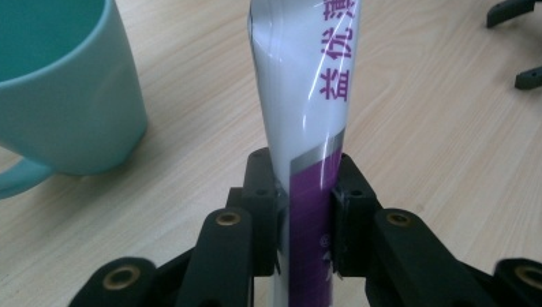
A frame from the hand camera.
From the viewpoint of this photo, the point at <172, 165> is 20.1 cm away.
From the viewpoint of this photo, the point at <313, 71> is 8.0 cm away.
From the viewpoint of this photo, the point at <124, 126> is 16.7 cm away.
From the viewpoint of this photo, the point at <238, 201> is 8.3 cm away.
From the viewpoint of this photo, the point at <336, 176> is 8.6 cm away.
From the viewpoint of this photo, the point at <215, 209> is 19.4 cm away.
